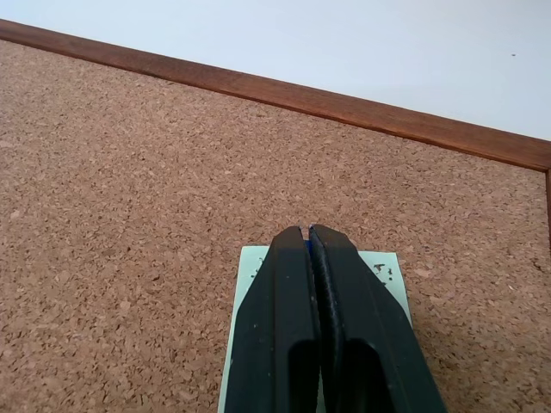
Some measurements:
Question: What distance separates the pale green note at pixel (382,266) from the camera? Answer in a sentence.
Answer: The camera depth at the pale green note at pixel (382,266) is 10.5 centimetres.

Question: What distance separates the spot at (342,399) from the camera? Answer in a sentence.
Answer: The camera depth at the spot at (342,399) is 6.3 centimetres.

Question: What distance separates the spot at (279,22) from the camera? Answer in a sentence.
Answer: The camera depth at the spot at (279,22) is 24.1 centimetres.

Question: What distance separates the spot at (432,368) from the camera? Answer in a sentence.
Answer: The camera depth at the spot at (432,368) is 8.8 centimetres.

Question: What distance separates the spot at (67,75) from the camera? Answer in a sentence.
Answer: The camera depth at the spot at (67,75) is 18.3 centimetres.

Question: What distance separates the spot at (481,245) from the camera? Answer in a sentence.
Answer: The camera depth at the spot at (481,245) is 11.1 centimetres.

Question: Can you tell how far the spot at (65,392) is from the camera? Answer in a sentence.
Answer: The picture puts the spot at (65,392) at a depth of 8.6 centimetres.

